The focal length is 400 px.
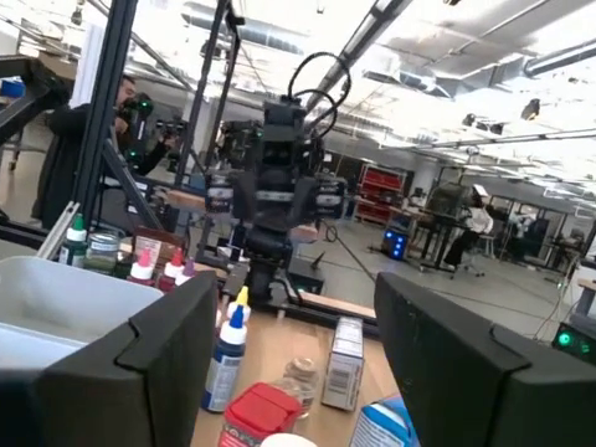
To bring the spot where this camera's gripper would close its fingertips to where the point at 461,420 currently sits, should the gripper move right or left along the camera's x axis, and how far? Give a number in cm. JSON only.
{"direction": "right", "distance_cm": 2.7}

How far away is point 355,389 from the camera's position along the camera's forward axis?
500mm

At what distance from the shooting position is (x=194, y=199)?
192.6 centimetres

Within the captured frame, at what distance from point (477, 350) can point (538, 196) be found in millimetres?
6046

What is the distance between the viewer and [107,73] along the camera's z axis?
0.69 metres

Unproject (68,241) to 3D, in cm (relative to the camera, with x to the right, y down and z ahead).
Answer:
(-34.9, 2.7, 58.6)

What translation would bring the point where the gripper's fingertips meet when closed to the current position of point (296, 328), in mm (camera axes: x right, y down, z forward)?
(-6, 170, 616)

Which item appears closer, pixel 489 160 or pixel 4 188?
pixel 4 188

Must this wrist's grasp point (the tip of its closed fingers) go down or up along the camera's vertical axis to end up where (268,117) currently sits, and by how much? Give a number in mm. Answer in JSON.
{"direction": "up", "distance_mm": 164}

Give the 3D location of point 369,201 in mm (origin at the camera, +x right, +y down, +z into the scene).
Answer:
(934, -290, 5473)

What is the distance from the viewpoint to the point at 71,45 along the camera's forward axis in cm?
450.3

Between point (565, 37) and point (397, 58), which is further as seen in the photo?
point (397, 58)

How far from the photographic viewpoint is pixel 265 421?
12.03 inches

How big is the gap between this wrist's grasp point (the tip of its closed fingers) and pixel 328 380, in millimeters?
430

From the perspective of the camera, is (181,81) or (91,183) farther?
(181,81)

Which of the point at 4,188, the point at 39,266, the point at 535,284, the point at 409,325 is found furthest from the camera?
the point at 535,284

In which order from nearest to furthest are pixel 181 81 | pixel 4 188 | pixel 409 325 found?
1. pixel 409 325
2. pixel 4 188
3. pixel 181 81

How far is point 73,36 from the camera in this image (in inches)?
175.79

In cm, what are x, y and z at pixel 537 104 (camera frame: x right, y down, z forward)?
(287.8, -143.7, 511.4)

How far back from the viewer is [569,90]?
4.72m

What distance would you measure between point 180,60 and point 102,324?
4.80 metres

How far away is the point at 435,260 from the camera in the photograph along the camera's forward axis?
5405 millimetres

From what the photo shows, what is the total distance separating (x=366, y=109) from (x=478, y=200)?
1851mm

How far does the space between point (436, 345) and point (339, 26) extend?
482.8 cm

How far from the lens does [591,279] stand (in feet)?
11.36

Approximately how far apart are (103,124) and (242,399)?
0.58 m

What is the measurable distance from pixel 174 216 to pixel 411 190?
4.08 meters
